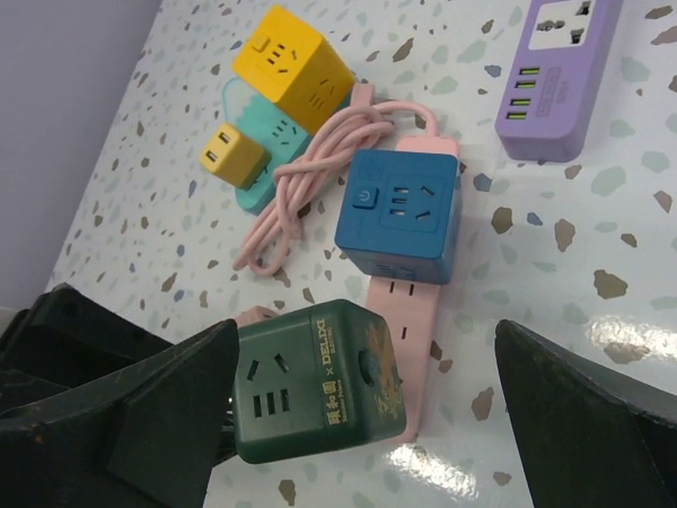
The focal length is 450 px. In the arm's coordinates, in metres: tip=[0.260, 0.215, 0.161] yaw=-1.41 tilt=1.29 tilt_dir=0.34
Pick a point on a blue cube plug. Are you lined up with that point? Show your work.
Blue cube plug: pixel (397, 230)
Spot straight below the gripper: (496, 381)
Offset right in the image ≈ -0.019 m
Offset up in the image ≈ 0.069 m
Image right, in the arm's axes = (cos(yaw), sin(yaw)) = (cos(-1.41), sin(-1.41)) = (0.160, -0.987)
Image up, in the arm's axes = (-sin(yaw), cos(yaw)) = (0.987, 0.160)
Move = offset right · image right + offset up · image up = -0.019 · (0.160, -0.987) + 0.069 · (0.987, 0.160) = (0.065, 0.030) m
Goal = tip + move = (0.260, 0.215) + (0.065, 0.030) = (0.325, 0.245) m
Distance to move = √(0.065² + 0.030²) = 0.072 m
Lined up (within 0.02 m)? 0.072 ≥ 0.02, so no
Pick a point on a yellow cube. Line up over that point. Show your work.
Yellow cube: pixel (287, 61)
Spot straight below the gripper: (496, 381)
Offset right in the image ≈ -0.098 m
Offset up in the image ≈ 0.220 m
Image right, in the arm's axes = (cos(yaw), sin(yaw)) = (cos(-1.41), sin(-1.41)) = (0.160, -0.987)
Image up, in the arm's axes = (-sin(yaw), cos(yaw)) = (0.987, 0.160)
Move = offset right · image right + offset up · image up = -0.098 · (0.160, -0.987) + 0.220 · (0.987, 0.160) = (0.201, 0.132) m
Goal = tip + move = (0.260, 0.215) + (0.201, 0.132) = (0.461, 0.347) m
Distance to move = √(0.201² + 0.132²) = 0.240 m
Already lined up (within 0.02 m)? 0.240 ≥ 0.02, so no
